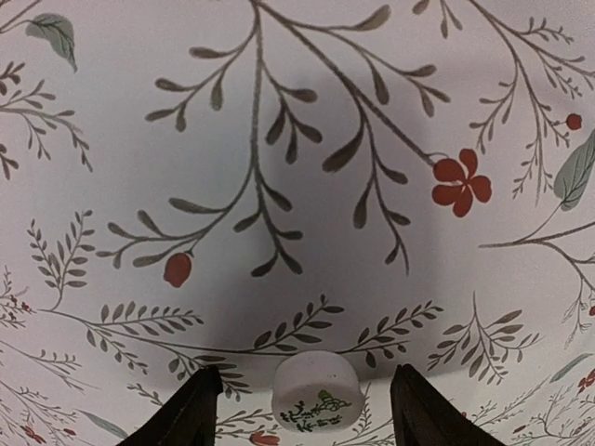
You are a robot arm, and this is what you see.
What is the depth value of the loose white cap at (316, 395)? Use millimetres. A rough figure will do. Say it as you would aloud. seventy-eight millimetres
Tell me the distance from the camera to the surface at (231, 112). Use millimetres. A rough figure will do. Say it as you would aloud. sixty-nine millimetres
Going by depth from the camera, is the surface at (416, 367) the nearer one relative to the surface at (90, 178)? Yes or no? no
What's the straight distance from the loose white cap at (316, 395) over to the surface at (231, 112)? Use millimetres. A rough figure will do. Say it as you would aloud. seventy-six millimetres
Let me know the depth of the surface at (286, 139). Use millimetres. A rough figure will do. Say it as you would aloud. seventy-two millimetres
